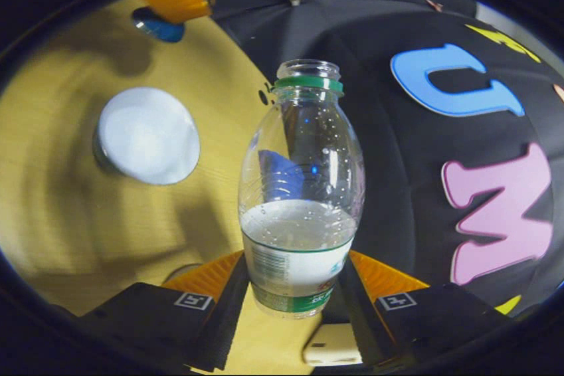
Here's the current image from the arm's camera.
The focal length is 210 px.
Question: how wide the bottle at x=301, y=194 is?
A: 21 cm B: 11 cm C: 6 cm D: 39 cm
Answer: C

